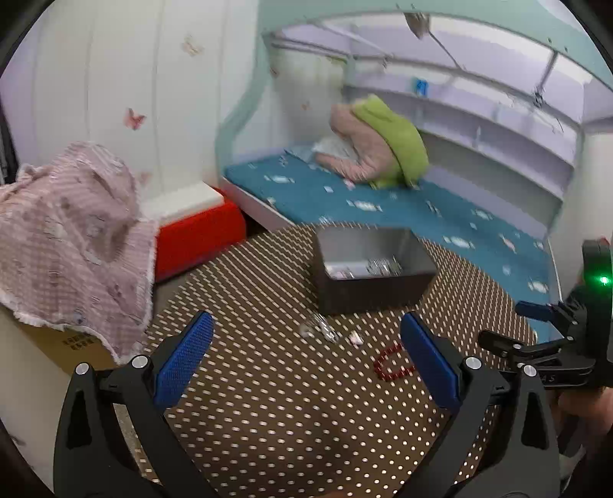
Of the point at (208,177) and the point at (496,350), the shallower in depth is the point at (496,350).
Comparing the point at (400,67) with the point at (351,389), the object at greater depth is the point at (400,67).
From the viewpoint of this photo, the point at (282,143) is 163 cm away.
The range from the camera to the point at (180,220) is 105 cm.
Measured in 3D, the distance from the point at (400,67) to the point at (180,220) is 185 cm.
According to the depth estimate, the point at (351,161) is 135 cm from the camera.
